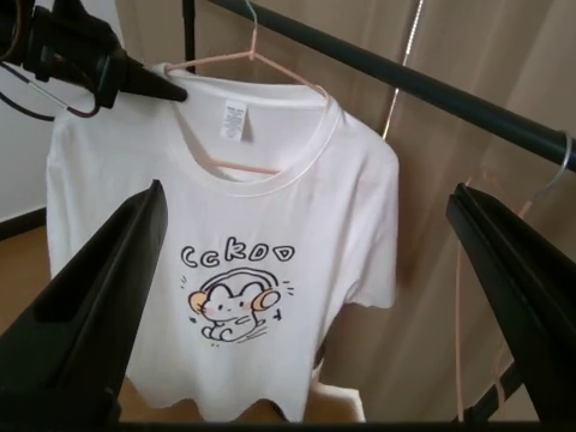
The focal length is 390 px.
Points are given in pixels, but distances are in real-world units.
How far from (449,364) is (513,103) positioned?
0.624m

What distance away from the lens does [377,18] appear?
63.6cm

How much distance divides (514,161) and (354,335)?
730 mm

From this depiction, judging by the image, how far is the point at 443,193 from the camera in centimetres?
69.5

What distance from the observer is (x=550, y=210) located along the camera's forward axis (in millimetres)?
569

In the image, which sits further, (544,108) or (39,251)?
(39,251)

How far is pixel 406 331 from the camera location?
3.199 feet

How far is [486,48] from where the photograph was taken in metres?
0.545

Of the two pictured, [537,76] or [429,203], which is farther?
[429,203]

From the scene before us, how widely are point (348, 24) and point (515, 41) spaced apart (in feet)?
0.897

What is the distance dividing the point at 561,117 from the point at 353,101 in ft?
1.089

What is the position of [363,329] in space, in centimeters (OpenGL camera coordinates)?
(21.2, -32.1, -110.2)

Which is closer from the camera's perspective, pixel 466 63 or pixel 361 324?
pixel 466 63

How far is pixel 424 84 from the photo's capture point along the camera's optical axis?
1.278 ft

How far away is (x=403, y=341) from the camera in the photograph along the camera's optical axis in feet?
3.284

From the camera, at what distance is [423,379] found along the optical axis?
1020 millimetres

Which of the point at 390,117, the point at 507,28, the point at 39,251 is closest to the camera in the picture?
the point at 507,28

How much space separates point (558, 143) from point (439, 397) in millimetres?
876

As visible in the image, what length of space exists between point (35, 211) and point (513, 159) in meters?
1.854

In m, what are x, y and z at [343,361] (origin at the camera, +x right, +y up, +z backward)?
(0.181, -0.474, -1.262)

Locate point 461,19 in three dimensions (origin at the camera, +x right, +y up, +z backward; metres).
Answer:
(0.245, 0.278, -0.549)

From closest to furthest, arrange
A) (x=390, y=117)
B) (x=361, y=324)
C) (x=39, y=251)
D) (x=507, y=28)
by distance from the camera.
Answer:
(x=507, y=28), (x=390, y=117), (x=361, y=324), (x=39, y=251)

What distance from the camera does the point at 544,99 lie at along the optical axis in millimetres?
516
